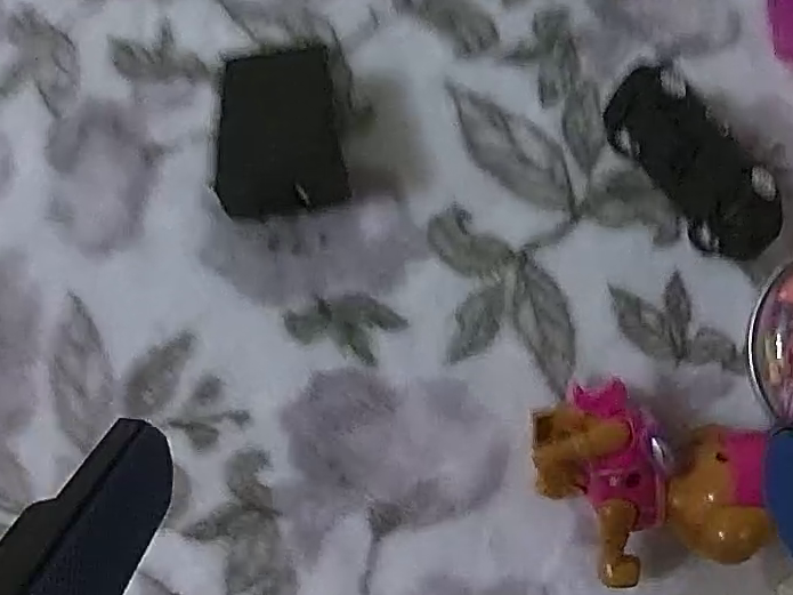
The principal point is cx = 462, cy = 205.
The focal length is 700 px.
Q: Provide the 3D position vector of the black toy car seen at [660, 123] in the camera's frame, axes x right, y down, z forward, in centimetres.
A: (6.3, -3.3, 21.9)
